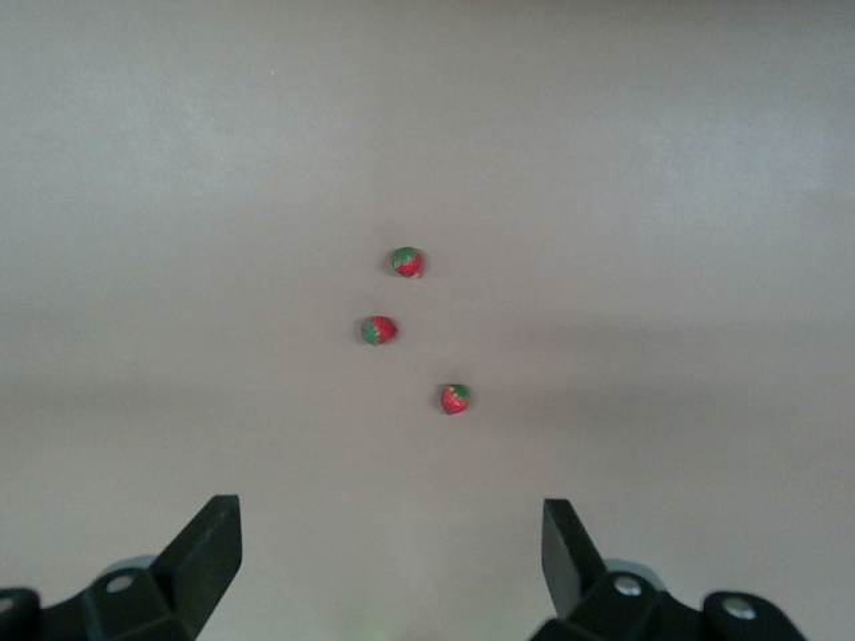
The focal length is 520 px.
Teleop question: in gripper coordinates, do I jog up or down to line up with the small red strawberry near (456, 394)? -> down
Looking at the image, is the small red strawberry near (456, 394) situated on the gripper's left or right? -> right
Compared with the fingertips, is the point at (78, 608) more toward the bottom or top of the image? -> bottom
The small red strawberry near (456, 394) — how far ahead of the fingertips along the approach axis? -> 0.418 metres
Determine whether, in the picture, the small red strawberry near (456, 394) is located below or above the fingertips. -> above
